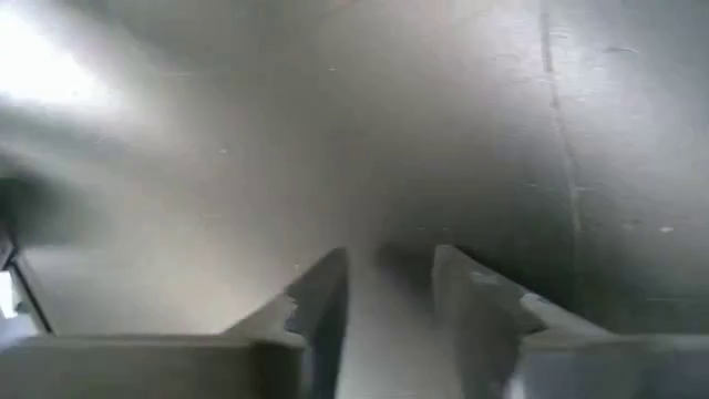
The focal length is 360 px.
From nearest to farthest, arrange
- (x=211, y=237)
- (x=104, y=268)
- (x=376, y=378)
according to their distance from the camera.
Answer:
(x=376, y=378) < (x=211, y=237) < (x=104, y=268)

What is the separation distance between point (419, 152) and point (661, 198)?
5.6cm

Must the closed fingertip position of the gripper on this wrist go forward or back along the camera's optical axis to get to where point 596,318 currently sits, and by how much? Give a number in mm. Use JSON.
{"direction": "back", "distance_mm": 23}

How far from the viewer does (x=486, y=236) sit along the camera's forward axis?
0.095 metres

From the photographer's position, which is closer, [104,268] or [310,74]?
[310,74]

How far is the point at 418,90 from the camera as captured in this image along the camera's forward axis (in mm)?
100

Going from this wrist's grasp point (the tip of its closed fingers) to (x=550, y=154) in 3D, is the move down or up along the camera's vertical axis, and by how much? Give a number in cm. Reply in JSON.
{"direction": "up", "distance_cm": 3.0}

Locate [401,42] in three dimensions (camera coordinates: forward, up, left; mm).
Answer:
(101, 44, -13)

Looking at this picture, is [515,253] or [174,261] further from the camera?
[174,261]

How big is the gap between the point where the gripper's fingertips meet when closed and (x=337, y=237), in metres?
0.018

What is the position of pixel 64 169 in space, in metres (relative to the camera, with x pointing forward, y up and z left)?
(0.167, 0.014, 0.137)

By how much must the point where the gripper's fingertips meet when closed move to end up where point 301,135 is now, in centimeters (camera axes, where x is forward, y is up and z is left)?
(0.6, 3.9, 2.8)

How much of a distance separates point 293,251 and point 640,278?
0.094 m

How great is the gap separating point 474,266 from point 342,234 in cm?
4.1

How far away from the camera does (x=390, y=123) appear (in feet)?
0.340

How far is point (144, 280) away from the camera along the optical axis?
0.489 feet

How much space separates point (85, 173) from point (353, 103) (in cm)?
13.4

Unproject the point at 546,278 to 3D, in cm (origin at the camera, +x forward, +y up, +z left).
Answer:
(9.0, -2.0, -4.8)

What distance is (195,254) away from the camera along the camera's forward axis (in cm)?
13.7

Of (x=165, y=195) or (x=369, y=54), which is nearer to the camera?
(x=369, y=54)

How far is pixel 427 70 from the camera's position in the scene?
0.099 metres

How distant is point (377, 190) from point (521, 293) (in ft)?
0.157

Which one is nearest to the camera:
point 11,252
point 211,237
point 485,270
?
point 485,270

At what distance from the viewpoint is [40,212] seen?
0.585 feet

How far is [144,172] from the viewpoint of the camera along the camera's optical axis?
146 mm

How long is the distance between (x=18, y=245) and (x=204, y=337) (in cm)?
22.3

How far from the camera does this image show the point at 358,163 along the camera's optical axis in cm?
10.8
